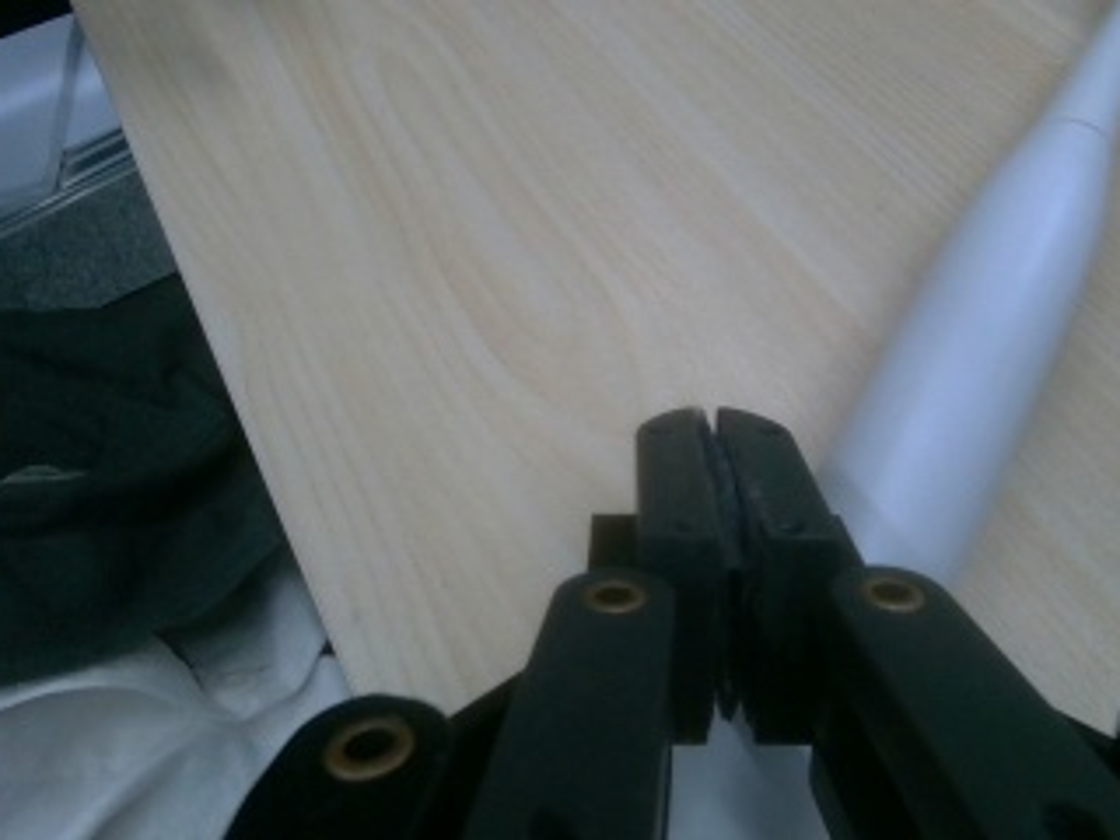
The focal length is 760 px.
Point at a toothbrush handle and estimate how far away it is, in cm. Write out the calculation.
Pixel: (999, 316)
Edge pixels: (946, 248), (1073, 308)
Apparent size = √((1073 - 946)² + (308 - 248)²) = 140 px
True size ≈ 2.5 cm
Distance from the camera = focal length × true size / apparent size = 760 × 2.5 / 140 = 13.6 cm
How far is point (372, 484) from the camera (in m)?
0.143
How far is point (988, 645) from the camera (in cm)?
6.3
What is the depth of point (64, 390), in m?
0.268
